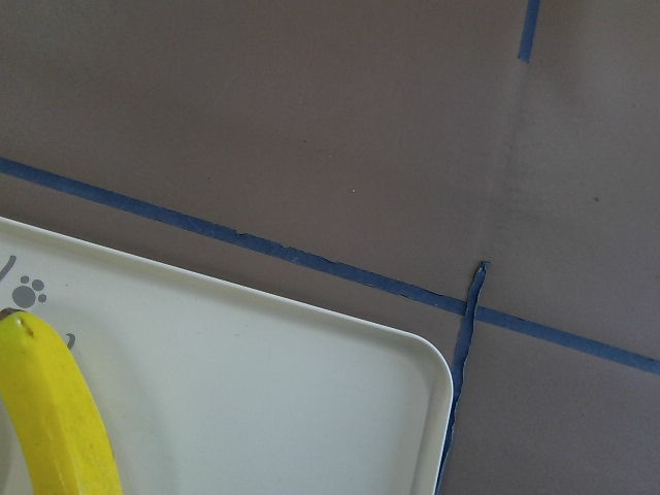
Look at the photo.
Is the gap between the camera and the point at (579, 174) smaller than 30 inches?
(A) No
(B) Yes
B
Camera distance of the point at (330, 53)?
(A) 14.1 inches
(B) 29.5 inches
(C) 3.2 inches
(D) 6.8 inches
A
Measure how far the point at (330, 53) and the point at (404, 240) are from each other.
(A) 4.2 inches
(B) 6.0 inches
B
